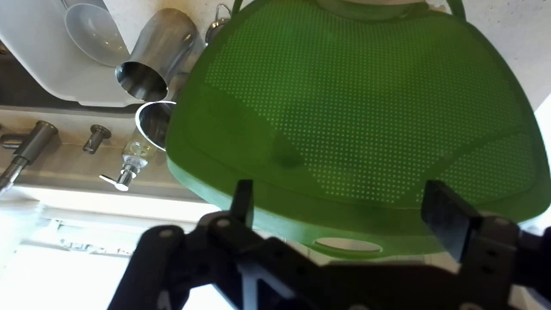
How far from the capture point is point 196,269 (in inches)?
4.49

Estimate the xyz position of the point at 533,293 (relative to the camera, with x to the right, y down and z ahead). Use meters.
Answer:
(0.092, 0.049, 0.114)

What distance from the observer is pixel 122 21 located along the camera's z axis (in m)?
0.582

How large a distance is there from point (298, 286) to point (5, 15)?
0.900 meters

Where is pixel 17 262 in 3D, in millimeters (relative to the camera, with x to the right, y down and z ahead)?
(-672, 277, 819)

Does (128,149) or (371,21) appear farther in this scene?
(128,149)

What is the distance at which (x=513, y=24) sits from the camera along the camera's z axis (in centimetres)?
49.6

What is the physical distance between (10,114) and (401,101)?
1.044 metres

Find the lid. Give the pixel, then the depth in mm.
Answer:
[357, 108], 222 mm

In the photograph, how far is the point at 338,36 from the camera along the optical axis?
0.251 metres

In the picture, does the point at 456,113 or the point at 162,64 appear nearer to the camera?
the point at 456,113

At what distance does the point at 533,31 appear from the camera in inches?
19.69

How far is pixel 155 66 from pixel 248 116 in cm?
32.5

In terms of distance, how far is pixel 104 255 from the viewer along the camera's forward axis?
829mm

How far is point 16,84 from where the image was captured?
3.016ft

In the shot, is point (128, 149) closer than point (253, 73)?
No

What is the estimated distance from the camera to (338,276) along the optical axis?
86 millimetres

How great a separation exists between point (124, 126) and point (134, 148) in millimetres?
139
